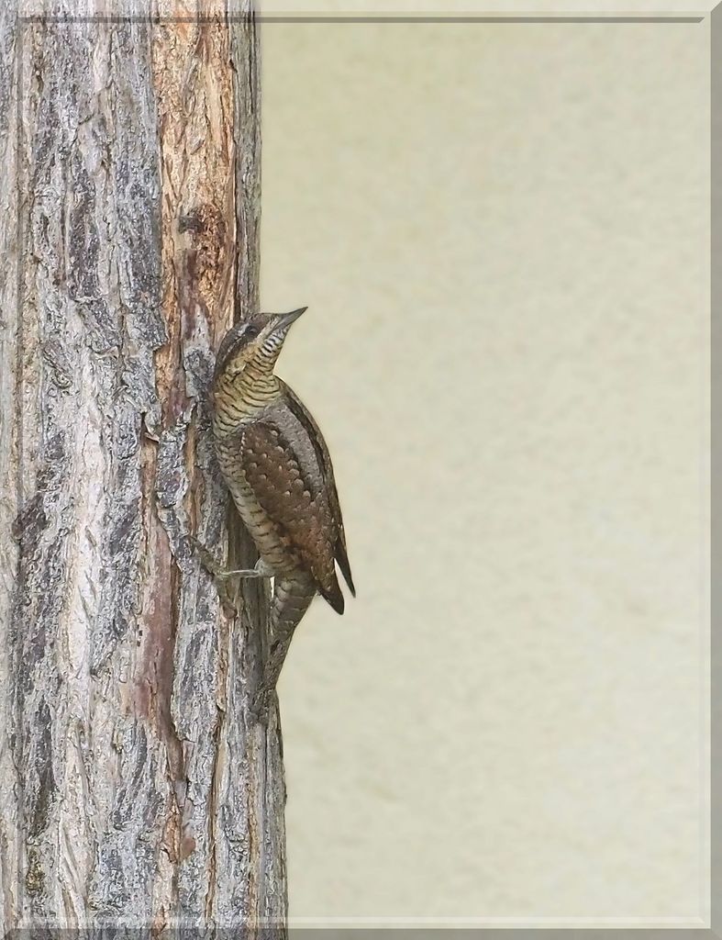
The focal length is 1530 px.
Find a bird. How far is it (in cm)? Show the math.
Pixel: (277, 482)
Edges: (249, 316), (266, 719)
Apparent span = sqrt((266 - 249)^2 + (719 - 316)^2) = 403 px
Physical span ≈ 15.5 cm
Distance from the camera = focal length * physical span / apparent span = 1530 * 15.5 / 403 = 58.8 cm
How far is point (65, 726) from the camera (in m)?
0.561
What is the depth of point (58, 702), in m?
0.561
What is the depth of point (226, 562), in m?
0.591
